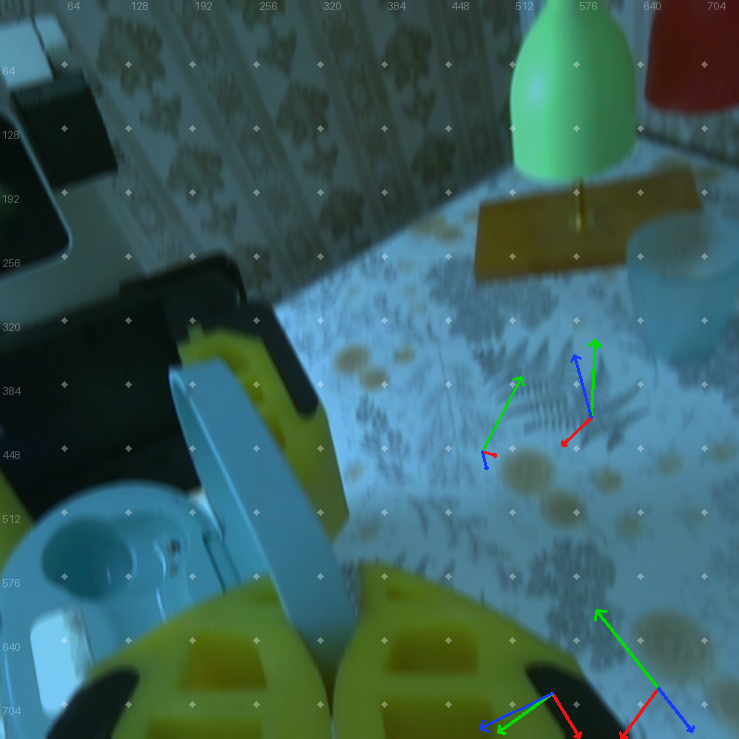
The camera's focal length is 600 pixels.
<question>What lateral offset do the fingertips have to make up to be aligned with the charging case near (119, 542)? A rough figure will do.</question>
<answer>Left 39 millimetres</answer>
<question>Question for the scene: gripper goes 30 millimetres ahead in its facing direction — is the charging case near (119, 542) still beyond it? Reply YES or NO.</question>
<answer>NO</answer>
